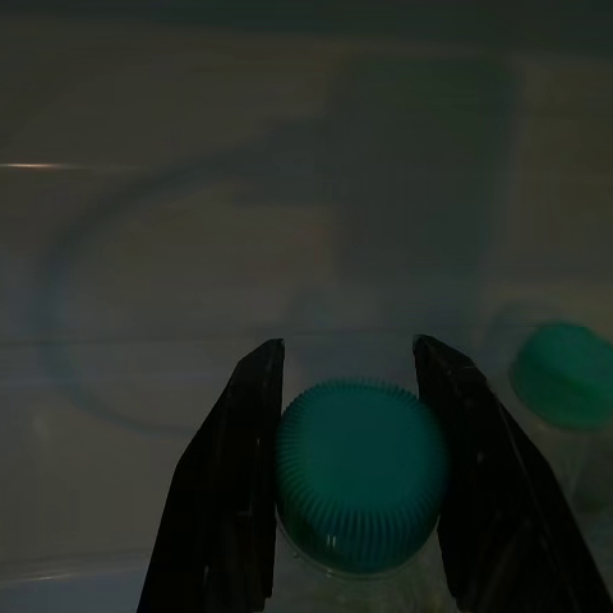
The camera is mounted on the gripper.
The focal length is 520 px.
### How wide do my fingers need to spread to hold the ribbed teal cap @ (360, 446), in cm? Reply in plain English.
The width of the ribbed teal cap @ (360, 446) is 2.5 centimetres.

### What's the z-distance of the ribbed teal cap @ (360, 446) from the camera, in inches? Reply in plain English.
In this image, the depth of the ribbed teal cap @ (360, 446) is roughly 3.1 inches.

